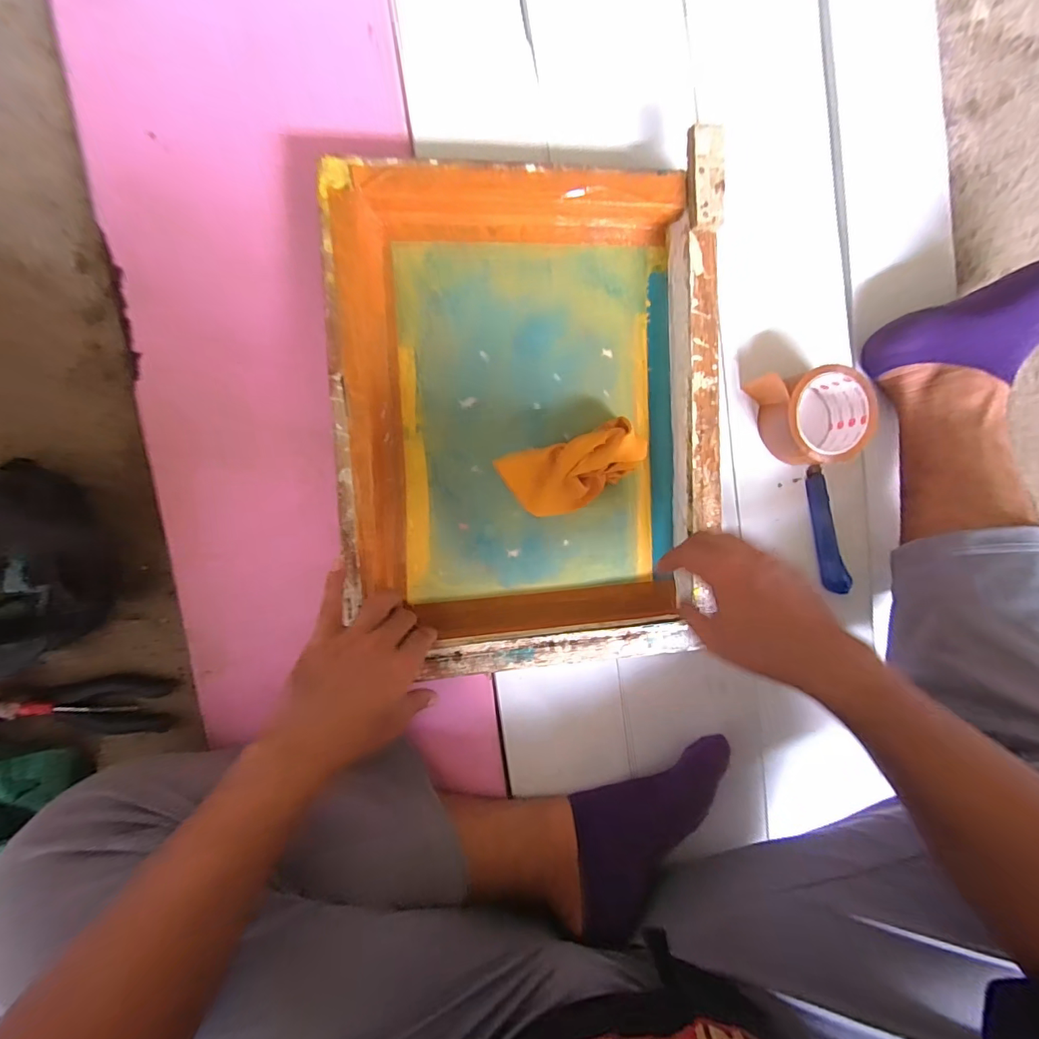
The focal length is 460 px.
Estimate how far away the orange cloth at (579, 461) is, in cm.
46.5
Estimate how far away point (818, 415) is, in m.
0.457
